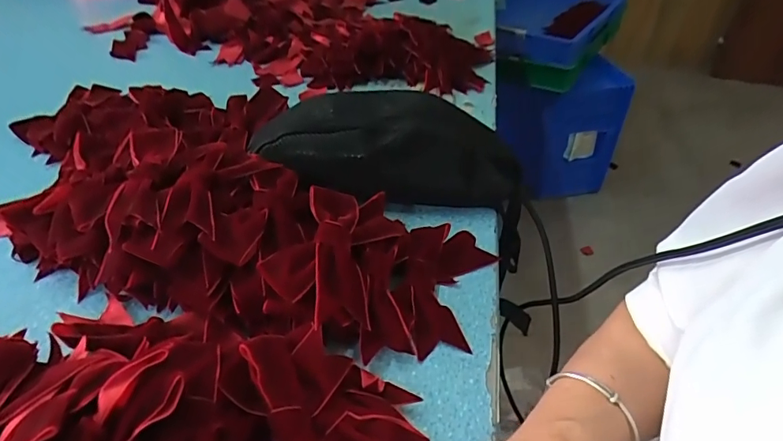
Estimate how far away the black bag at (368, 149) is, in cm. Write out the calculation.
Opposite edges: (248, 145), (518, 163)
Physical size ≈ 28.8 cm
Size in pixels = √((518 - 248)² + (163 - 145)²) = 271 px
Focal length ≈ 480 px
Distance from the camera = focal length × physical size / size in pixels = 480 × 28.8 / 271 = 51.0 cm
